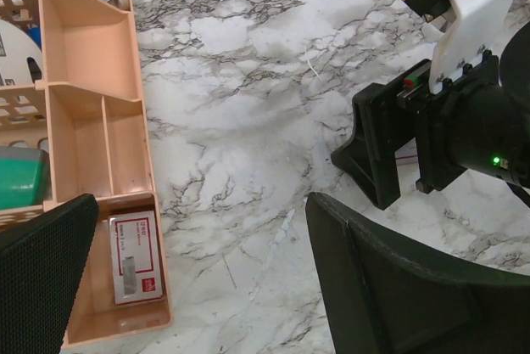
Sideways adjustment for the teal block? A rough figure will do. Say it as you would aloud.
fifteen centimetres to the left
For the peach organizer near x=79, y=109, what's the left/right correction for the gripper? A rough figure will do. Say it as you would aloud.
ten centimetres to the left
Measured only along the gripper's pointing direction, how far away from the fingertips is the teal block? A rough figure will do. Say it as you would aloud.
nine centimetres
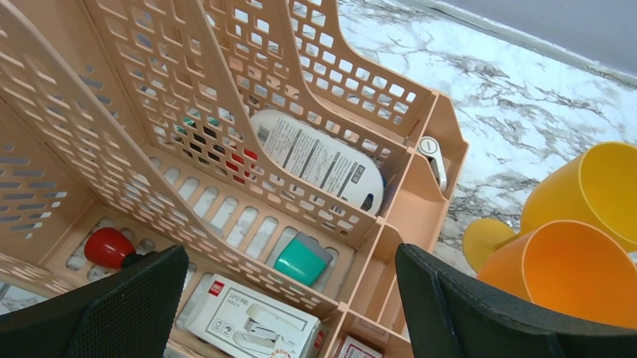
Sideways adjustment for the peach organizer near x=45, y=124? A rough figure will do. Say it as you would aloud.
fifteen centimetres to the left
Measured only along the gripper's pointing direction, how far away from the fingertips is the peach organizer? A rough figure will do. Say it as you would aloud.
ten centimetres
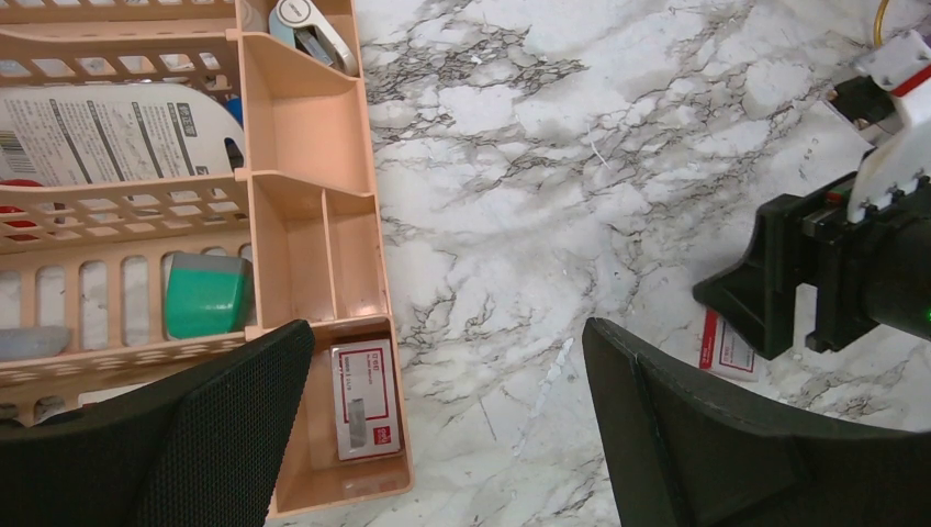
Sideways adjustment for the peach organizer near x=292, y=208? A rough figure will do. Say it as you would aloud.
ten centimetres to the left
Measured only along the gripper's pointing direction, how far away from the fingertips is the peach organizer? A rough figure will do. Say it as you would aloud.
thirteen centimetres
